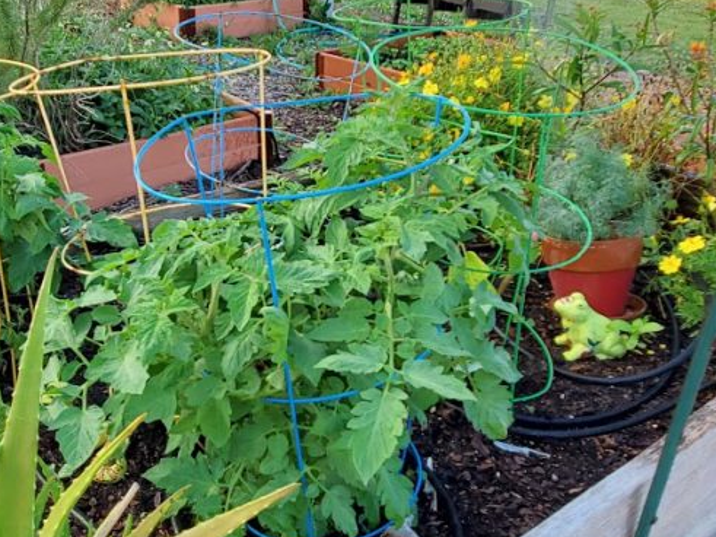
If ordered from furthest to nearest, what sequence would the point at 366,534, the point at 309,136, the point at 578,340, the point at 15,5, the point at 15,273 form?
the point at 309,136, the point at 15,5, the point at 578,340, the point at 15,273, the point at 366,534

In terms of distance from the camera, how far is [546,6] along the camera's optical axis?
403 cm

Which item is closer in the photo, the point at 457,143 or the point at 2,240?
the point at 457,143

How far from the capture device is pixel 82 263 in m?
2.35

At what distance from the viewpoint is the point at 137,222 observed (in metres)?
2.90

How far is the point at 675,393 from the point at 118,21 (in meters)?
2.83

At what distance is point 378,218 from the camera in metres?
1.34

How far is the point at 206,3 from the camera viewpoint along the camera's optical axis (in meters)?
6.54

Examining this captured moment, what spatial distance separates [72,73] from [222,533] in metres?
3.14

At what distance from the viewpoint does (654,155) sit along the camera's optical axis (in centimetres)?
274

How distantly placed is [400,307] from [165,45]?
3529mm

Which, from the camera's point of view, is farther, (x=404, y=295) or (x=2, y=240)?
(x=2, y=240)

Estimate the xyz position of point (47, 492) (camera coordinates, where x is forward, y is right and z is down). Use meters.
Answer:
(1.24, -0.54, 0.39)

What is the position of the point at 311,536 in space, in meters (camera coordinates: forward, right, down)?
(1.46, -0.10, 0.54)

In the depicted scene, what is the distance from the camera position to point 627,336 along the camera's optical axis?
2.43m

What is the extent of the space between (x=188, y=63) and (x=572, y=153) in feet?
8.01

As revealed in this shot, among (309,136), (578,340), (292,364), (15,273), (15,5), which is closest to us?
(292,364)

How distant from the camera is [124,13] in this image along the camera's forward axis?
3.30 meters

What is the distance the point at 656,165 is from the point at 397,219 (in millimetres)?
1824

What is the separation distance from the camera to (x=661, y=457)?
54.1 inches

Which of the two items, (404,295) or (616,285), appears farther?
(616,285)

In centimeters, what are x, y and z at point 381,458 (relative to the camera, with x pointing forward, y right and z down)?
(107, 3, 28)

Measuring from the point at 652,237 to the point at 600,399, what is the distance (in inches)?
24.5
